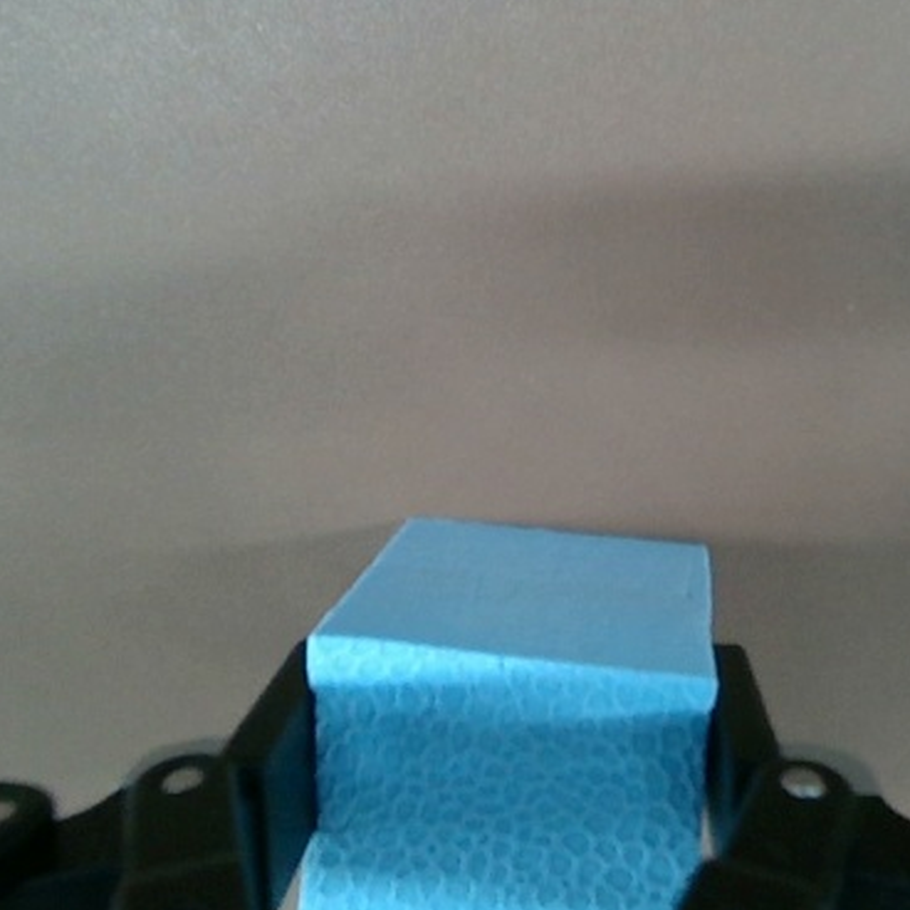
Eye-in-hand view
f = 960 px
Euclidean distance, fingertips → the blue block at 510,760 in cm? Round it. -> 3 cm
